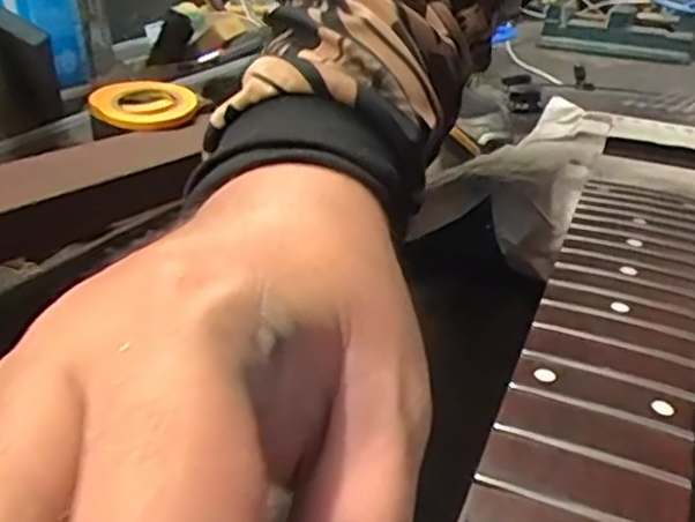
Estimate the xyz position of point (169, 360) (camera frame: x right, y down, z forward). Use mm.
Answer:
(-28, 15, 115)

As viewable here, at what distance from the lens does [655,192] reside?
1.198 ft

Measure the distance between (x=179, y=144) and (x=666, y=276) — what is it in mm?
294

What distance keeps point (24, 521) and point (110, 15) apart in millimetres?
619

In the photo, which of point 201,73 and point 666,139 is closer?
point 666,139

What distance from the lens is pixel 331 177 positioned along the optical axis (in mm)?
204

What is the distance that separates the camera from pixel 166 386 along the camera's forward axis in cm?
11.1

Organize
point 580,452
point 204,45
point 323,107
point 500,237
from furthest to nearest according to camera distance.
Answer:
point 204,45 → point 500,237 → point 323,107 → point 580,452

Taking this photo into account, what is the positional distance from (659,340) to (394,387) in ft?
0.441

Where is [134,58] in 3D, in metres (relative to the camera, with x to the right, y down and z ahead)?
(-0.201, -0.192, 0.703)

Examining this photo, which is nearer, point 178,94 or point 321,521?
point 321,521

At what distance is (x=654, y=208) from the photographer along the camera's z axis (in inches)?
13.49

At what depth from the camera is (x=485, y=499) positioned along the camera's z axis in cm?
18.0

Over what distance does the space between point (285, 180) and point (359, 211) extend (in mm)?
22

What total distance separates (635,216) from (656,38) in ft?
2.305

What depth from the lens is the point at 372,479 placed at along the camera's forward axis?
13.8cm

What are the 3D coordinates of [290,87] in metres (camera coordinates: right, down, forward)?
(-0.017, -0.053, 0.225)

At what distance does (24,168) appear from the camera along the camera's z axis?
377 mm

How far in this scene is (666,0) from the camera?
978 mm

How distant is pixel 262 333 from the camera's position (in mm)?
127

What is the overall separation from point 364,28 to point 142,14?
52.2cm

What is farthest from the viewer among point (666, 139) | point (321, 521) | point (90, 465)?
point (666, 139)

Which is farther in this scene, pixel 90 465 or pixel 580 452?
pixel 580 452
